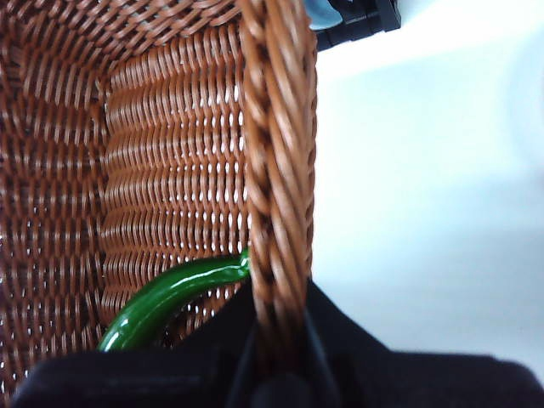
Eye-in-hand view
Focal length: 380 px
What's the z-distance of pixel (410, 36) from the camera? Roughly is fine. Say it as you would aloud.
Three hundred seventy-nine millimetres
Which of the two, pixel (179, 216) or pixel (386, 198), is further from the camera?
Pixel (386, 198)
So how far away from us is pixel (271, 296) in this picture? Roughly is fine. Say it as you would aloud.
Ninety-five millimetres
What's the straight distance from pixel (321, 93) over to pixel (271, 296)? Roughly is fine. Say it as you would aloud.
Three hundred fifty-two millimetres
Which is further into the scene, pixel (321, 93) or pixel (139, 132)?
Pixel (321, 93)
How much distance separates the camera from pixel (158, 62)? Roughly is fine. Say it as you would aloud.
Two hundred fourteen millimetres
